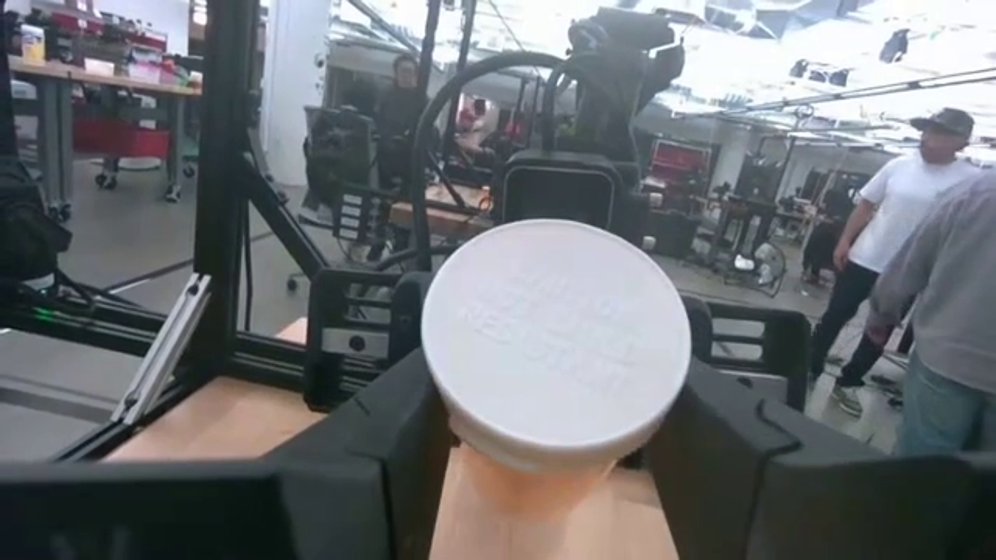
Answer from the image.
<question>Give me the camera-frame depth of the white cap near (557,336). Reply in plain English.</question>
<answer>The scene depth at the white cap near (557,336) is 8.3 cm.</answer>
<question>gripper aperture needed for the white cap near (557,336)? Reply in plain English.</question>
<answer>The breadth of the white cap near (557,336) is about 4.3 cm.</answer>
